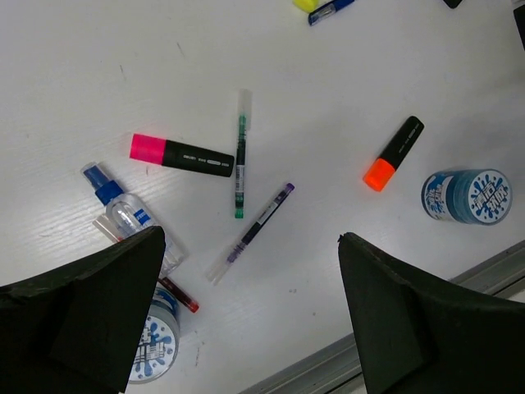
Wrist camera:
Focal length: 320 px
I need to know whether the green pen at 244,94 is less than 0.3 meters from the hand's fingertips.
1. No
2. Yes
2
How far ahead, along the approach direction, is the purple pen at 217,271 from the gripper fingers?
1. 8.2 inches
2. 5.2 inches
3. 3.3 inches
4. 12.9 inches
3
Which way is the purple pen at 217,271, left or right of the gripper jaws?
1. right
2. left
2
